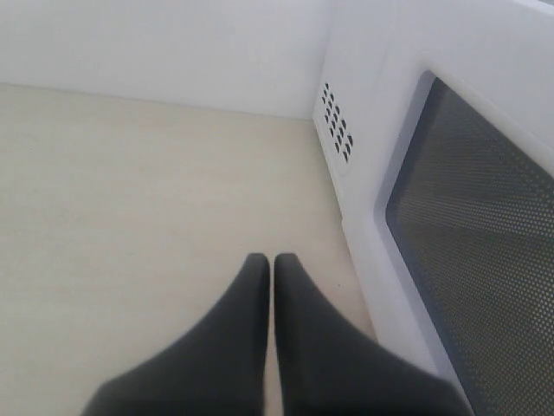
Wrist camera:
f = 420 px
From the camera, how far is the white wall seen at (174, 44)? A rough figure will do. roughly 595 millimeters
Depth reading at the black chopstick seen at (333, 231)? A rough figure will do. This photo doesn't show any black chopstick.
